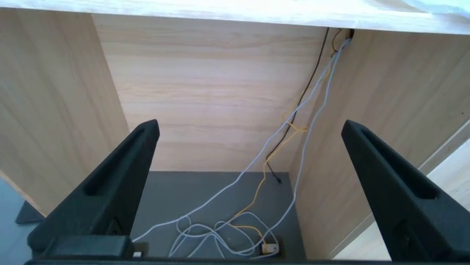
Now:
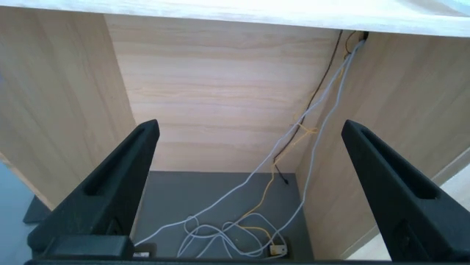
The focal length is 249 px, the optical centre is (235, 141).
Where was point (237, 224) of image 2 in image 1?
[229, 223]
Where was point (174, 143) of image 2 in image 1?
[164, 143]
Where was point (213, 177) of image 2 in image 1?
[206, 176]
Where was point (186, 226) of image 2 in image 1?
[179, 225]
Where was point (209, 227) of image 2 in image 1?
[202, 227]
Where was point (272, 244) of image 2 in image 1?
[264, 242]
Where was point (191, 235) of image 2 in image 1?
[183, 234]
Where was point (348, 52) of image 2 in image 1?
[335, 51]
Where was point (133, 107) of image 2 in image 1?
[124, 107]
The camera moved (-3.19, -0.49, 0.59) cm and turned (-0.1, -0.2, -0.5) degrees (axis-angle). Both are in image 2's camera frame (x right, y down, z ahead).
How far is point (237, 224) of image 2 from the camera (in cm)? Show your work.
Match in image 1: (229, 223)
Lens distortion: small
Corrected for the turn = (229, 223) rotated by (0.1, 0.2, 0.5) degrees = (229, 222)
Parallax in x = 229 - 237 = -8 px, too small to triangulate
Estimated depth ≈ 105.2 cm
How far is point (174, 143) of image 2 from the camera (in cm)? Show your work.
Match in image 1: (164, 143)
Lens distortion: small
Corrected for the turn = (164, 143) rotated by (0.1, 0.2, 0.5) degrees = (165, 142)
Parallax in x = 165 - 174 = -9 px, too small to triangulate
Estimated depth ≈ 104.7 cm
